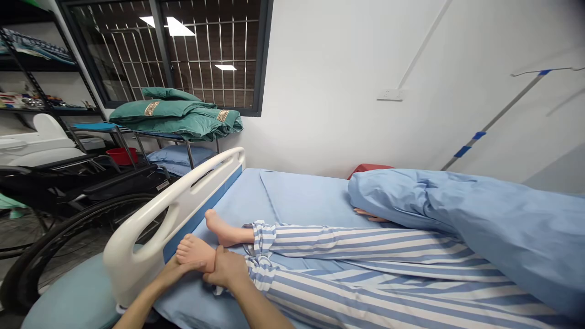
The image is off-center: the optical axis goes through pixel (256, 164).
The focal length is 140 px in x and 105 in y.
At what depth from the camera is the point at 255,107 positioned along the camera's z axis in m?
1.289

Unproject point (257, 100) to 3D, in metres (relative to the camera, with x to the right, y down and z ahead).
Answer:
(0.013, -0.742, 1.244)

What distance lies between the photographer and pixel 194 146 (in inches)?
68.85

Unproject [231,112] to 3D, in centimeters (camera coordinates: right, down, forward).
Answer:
(-19.9, -55.5, 116.2)

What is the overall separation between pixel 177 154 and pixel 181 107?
26.52 inches

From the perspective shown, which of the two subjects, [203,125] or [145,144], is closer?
[203,125]

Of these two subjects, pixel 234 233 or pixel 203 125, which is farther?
pixel 203 125

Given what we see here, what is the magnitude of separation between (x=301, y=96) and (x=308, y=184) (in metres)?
0.945

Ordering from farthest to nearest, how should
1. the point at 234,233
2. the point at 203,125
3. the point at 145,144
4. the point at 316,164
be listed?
1. the point at 145,144
2. the point at 316,164
3. the point at 203,125
4. the point at 234,233

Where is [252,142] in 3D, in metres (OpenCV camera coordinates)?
(-0.035, -0.290, 1.475)

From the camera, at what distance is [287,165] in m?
1.479

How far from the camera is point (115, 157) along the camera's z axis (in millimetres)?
1498

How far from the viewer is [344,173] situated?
4.557 ft

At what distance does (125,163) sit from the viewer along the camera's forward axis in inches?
60.19

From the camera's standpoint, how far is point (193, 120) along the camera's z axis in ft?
3.082

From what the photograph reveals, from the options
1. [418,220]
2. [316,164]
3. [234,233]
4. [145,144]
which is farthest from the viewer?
[145,144]

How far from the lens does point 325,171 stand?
1403 mm

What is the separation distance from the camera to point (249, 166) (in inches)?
64.94

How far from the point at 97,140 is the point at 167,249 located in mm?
2274

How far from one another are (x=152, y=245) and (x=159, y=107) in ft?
3.553

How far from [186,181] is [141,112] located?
0.990 meters

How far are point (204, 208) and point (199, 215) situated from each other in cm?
4.0
